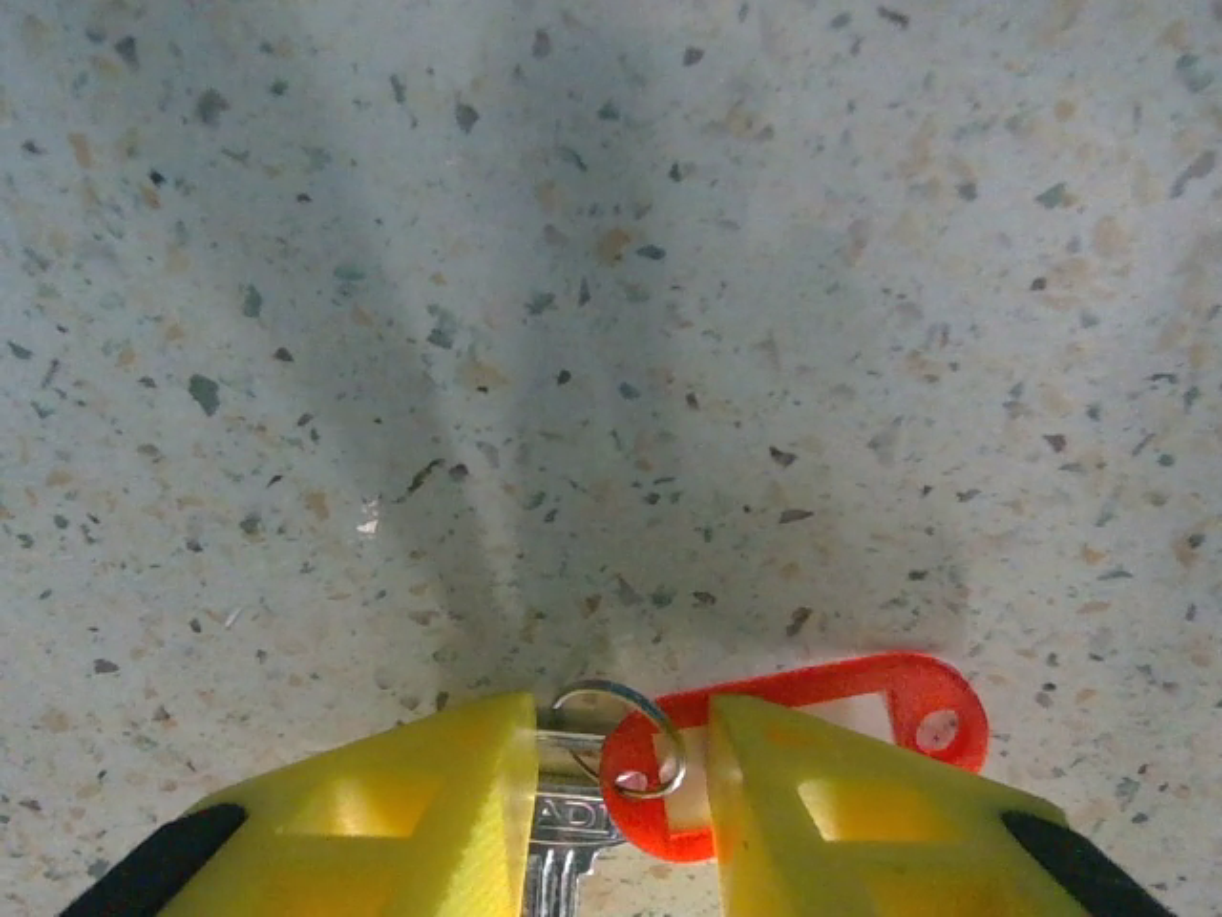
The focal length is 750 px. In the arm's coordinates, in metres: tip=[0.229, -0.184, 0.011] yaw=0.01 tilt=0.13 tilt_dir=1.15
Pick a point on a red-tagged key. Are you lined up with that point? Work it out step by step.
Red-tagged key: pixel (930, 705)
Where the gripper would land: (620, 722)
Gap right in the image ≈ 0.039 m
Gap up in the image ≈ 0.002 m
Image right, in the arm's axes = (cos(yaw), sin(yaw)) = (cos(0.01), sin(0.01)) = (1.000, 0.010)
Image up, in the arm's axes = (-sin(yaw), cos(yaw)) = (-0.010, 1.000)
Move = gap right × image right + gap up × image up = 0.039 × (1.000, 0.010) + 0.002 × (-0.010, 1.000) = (0.039, 0.002) m
New position = tip + move = (0.229, -0.184) + (0.039, 0.002) = (0.268, -0.182) m
Distance to move = √(0.039² + 0.002²) = 0.039 m
Lined up (within 0.02 m)? 0.039 ≥ 0.02, so no
